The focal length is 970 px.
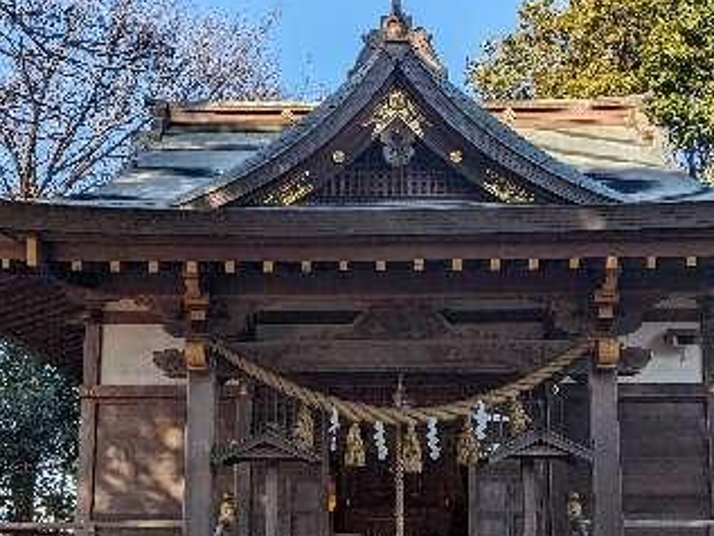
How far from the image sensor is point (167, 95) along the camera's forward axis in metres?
26.4

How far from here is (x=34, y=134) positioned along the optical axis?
24894 millimetres

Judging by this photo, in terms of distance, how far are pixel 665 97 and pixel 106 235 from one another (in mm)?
19960

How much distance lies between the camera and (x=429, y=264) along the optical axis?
370 inches

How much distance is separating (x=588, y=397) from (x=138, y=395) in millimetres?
5298

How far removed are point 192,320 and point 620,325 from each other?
4284 millimetres

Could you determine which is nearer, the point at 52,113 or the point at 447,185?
the point at 447,185

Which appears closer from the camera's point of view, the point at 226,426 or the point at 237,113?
the point at 226,426

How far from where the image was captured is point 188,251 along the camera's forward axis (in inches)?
363

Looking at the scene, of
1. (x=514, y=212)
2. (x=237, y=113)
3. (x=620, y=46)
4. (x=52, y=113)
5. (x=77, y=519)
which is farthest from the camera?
(x=620, y=46)

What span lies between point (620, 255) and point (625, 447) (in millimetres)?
3202

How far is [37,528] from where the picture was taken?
10.2m

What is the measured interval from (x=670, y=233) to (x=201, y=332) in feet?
15.1

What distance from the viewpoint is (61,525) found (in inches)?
402

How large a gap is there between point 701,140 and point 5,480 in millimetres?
18637

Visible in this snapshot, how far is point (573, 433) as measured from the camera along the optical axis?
11279mm

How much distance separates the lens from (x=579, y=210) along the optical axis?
8928 mm

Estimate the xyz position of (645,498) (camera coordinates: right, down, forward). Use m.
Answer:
(3.39, 2.71, 11.14)

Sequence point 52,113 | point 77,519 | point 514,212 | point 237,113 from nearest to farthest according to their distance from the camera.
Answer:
point 514,212, point 77,519, point 237,113, point 52,113

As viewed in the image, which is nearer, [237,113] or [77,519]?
[77,519]

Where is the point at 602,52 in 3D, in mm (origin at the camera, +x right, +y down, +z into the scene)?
(6985, -6055, 28197)

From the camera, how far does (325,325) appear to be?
38.0 feet

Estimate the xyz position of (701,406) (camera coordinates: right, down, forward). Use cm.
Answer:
(410, 164, 1135)
